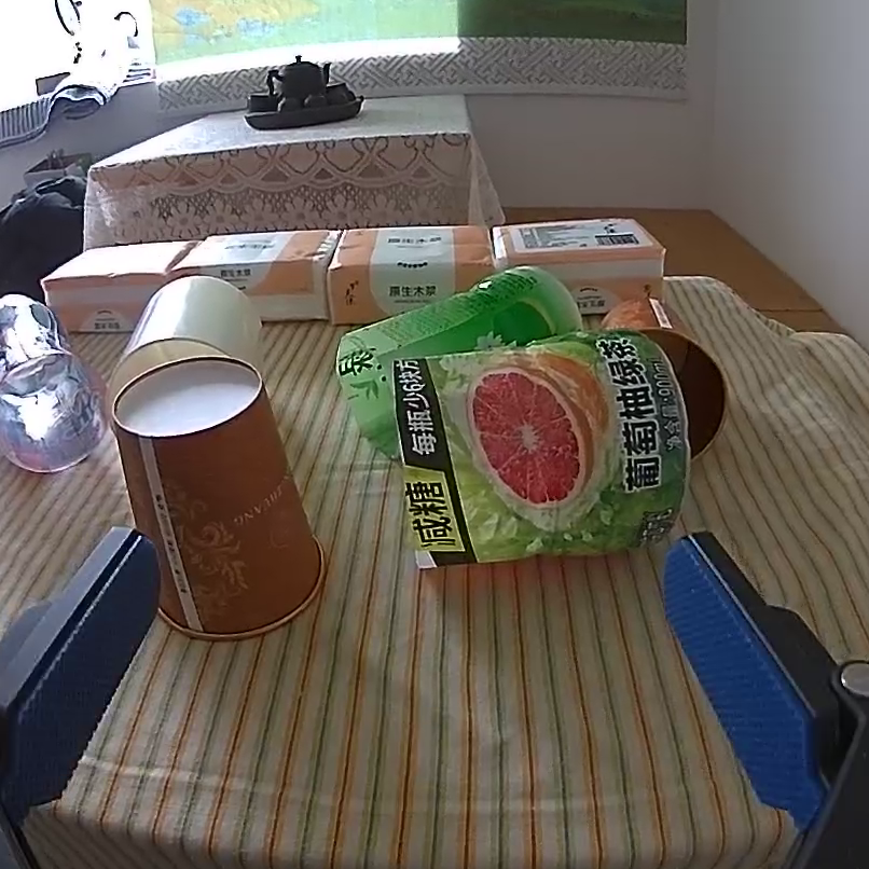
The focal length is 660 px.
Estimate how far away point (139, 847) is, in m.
0.147
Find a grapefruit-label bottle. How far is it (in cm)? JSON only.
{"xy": [539, 456], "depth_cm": 20.8}
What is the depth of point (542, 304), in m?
0.327
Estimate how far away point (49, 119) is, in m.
1.686
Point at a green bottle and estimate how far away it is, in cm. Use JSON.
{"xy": [491, 311], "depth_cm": 32.1}
